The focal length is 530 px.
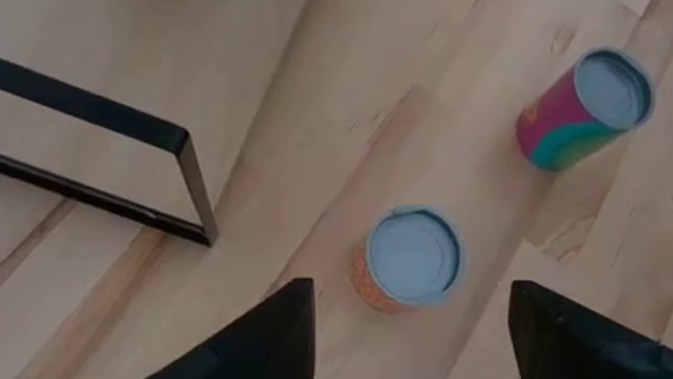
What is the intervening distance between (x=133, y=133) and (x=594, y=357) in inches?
6.57

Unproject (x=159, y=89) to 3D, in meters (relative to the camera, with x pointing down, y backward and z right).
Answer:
(-0.062, -0.341, -0.111)

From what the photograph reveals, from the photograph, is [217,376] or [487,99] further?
[487,99]

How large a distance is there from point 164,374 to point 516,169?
39.6cm

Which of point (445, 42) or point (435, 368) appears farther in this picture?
point (445, 42)

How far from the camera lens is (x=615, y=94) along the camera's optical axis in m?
0.368

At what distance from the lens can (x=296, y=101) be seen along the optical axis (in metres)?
0.405

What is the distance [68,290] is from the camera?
0.338m

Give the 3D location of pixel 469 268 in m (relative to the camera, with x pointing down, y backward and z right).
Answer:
(0.059, -0.389, 0.101)

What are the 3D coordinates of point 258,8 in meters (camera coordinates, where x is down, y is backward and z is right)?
(-0.124, -0.371, -0.053)

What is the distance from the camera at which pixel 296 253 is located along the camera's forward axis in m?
0.370

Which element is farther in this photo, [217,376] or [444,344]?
[444,344]

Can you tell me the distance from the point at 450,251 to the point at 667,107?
0.295 metres

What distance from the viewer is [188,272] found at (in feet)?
1.160

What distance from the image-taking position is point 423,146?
0.412m

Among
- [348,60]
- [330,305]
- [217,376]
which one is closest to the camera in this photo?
[217,376]

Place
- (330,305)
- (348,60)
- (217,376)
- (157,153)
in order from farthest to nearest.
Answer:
(348,60) → (330,305) → (157,153) → (217,376)

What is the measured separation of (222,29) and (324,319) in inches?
8.16

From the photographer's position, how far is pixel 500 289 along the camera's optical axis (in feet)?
1.272

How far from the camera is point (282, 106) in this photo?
15.83 inches

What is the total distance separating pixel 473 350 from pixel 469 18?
281 millimetres

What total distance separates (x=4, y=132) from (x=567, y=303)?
0.330 meters

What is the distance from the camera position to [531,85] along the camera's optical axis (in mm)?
449
